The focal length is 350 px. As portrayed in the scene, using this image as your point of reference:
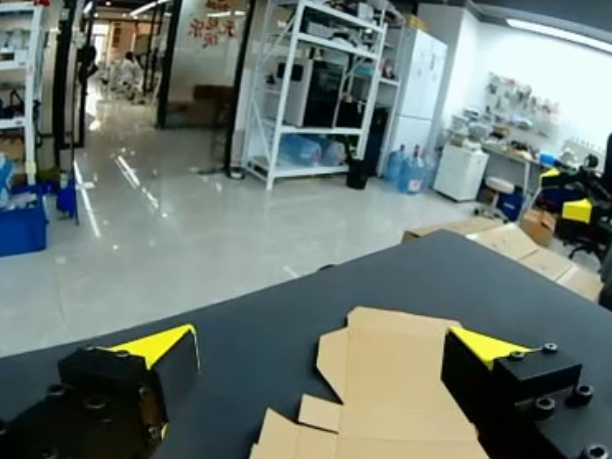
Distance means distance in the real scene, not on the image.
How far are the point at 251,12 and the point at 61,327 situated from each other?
10.221ft

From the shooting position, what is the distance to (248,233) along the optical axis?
7.668 feet

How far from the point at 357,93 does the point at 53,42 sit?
3102mm

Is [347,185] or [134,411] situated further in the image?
[347,185]

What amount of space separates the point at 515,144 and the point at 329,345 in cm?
466.2

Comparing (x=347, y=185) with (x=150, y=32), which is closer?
(x=347, y=185)

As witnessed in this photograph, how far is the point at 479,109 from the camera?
4380 mm

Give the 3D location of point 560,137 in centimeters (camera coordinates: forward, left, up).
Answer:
(363.1, -338.2, 117.8)

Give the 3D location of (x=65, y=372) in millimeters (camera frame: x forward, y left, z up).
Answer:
(69, 63, -38)

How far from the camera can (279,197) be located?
9.958 feet

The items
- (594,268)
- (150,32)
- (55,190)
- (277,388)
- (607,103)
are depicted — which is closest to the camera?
(277,388)

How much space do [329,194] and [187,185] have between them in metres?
1.325

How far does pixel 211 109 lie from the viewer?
4285 mm

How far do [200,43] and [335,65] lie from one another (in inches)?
52.19

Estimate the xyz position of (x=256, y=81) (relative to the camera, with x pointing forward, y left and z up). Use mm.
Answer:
(3183, 496, 1442)

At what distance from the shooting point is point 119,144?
375.1 cm

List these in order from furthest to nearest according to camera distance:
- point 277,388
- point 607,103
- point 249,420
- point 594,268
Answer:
point 607,103
point 594,268
point 277,388
point 249,420

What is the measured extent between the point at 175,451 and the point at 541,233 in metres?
3.788

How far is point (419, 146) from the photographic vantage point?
421.1 cm

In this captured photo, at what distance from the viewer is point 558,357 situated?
6.9 centimetres

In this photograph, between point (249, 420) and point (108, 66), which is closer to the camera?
point (249, 420)

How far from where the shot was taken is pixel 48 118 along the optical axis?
206.5cm

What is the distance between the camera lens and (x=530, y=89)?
381.3cm
